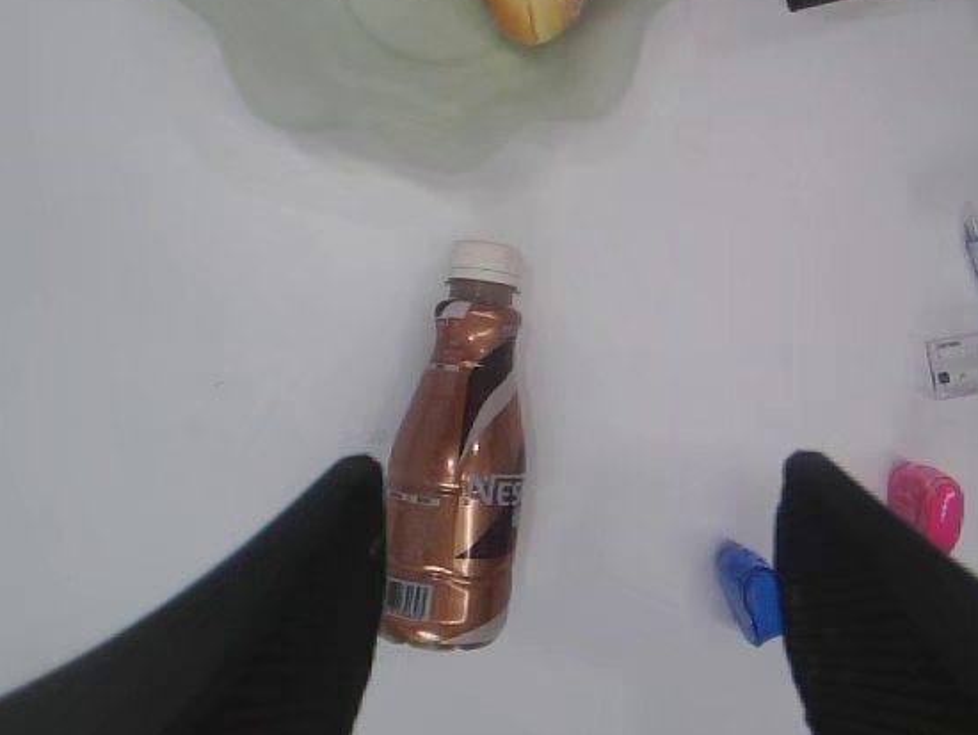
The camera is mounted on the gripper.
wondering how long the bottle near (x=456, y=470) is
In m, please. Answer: It's about 0.16 m long.
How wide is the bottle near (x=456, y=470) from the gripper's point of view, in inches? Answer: 2 in, roughly.
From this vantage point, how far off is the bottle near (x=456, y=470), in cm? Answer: About 35 cm.
